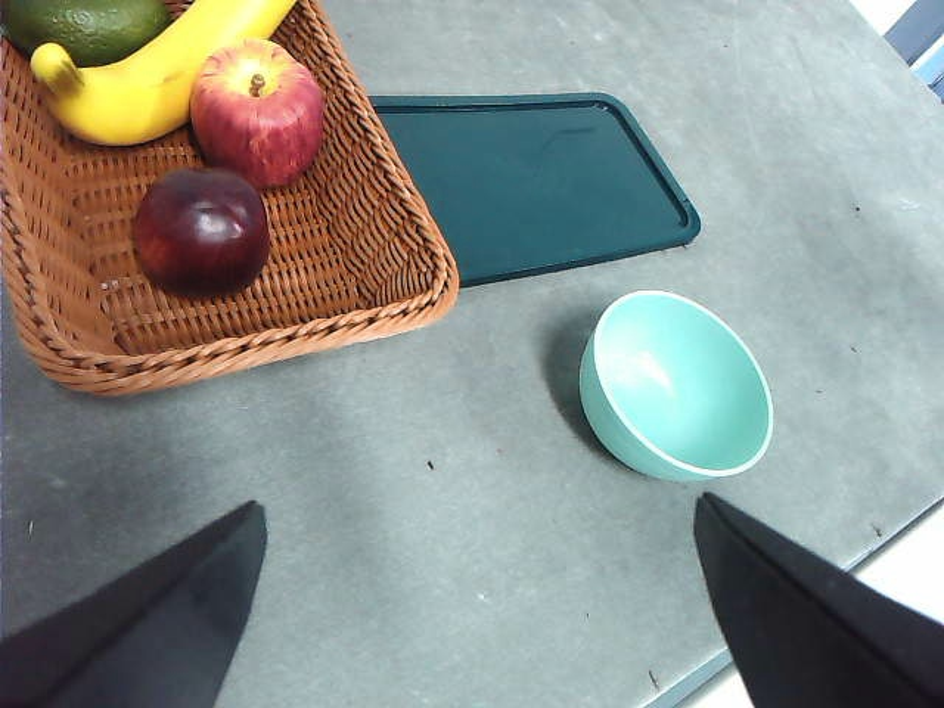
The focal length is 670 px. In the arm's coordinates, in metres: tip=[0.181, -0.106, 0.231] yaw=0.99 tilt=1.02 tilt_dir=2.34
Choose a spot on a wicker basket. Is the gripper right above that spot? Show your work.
Wicker basket: pixel (362, 266)
Going straight down, the gripper lands at: (325, 703)
Error right in the image ≈ -0.013 m (measured in the arm's xy plane; from this camera angle, the point appears right of the landing spot)
Error up in the image ≈ 0.221 m
Image right, in the arm's axes = (cos(yaw), sin(yaw)) = (cos(0.99), sin(0.99)) = (0.549, 0.836)
Image up, in the arm's axes = (-sin(yaw), cos(yaw)) = (-0.836, 0.549)
Move = error right · image right + error up · image up = -0.013 · (0.549, 0.836) + 0.221 · (-0.836, 0.549) = (-0.192, 0.110) m
Goal = tip + move = (0.181, -0.106) + (-0.192, 0.110) = (-0.011, 0.004) m
Length of the move = √((-0.192)² + 0.110²) = 0.221 m
Lined up (within 0.02 m)? 0.221 ≥ 0.02, so no
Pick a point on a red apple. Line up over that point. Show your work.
Red apple: pixel (257, 102)
Going straight down, the gripper lands at: (325, 703)
Error right in the image ≈ -0.081 m
Error up in the image ≈ 0.260 m
Image right, in the arm's axes = (cos(yaw), sin(yaw)) = (cos(0.99), sin(0.99)) = (0.549, 0.836)
Image up, in the arm's axes = (-sin(yaw), cos(yaw)) = (-0.836, 0.549)
Move = error right · image right + error up · image up = -0.081 · (0.549, 0.836) + 0.260 · (-0.836, 0.549) = (-0.262, 0.075) m
Goal = tip + move = (0.181, -0.106) + (-0.262, 0.075) = (-0.081, -0.031) m
Length of the move = √((-0.262)² + 0.075²) = 0.273 m
Lined up before moving (within 0.02 m)? 0.273 ≥ 0.02, so no
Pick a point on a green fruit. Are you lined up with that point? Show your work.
Green fruit: pixel (99, 30)
Going straight down, the gripper lands at: (325, 703)
Error right in the image ≈ -0.170 m
Error up in the image ≈ 0.305 m
Image right, in the arm's axes = (cos(yaw), sin(yaw)) = (cos(0.99), sin(0.99)) = (0.549, 0.836)
Image up, in the arm's axes = (-sin(yaw), cos(yaw)) = (-0.836, 0.549)
Move = error right · image right + error up · image up = -0.170 · (0.549, 0.836) + 0.305 · (-0.836, 0.549) = (-0.348, 0.025) m
Goal = tip + move = (0.181, -0.106) + (-0.348, 0.025) = (-0.167, -0.081) m
Length of the move = √((-0.348)² + 0.025²) = 0.349 m
Lined up (within 0.02 m)? 0.349 ≥ 0.02, so no
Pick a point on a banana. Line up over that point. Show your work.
Banana: pixel (129, 102)
Going straight down, the gripper lands at: (325, 703)
Error right in the image ≈ -0.141 m
Error up in the image ≈ 0.255 m
Image right, in the arm's axes = (cos(yaw), sin(yaw)) = (cos(0.99), sin(0.99)) = (0.549, 0.836)
Image up, in the arm's axes = (-sin(yaw), cos(yaw)) = (-0.836, 0.549)
Move = error right · image right + error up · image up = -0.141 · (0.549, 0.836) + 0.255 · (-0.836, 0.549) = (-0.291, 0.022) m
Goal = tip + move = (0.181, -0.106) + (-0.291, 0.022) = (-0.110, -0.084) m
Length of the move = √((-0.291)² + 0.022²) = 0.292 m
Lined up before moving (within 0.02 m)? 0.292 ≥ 0.02, so no
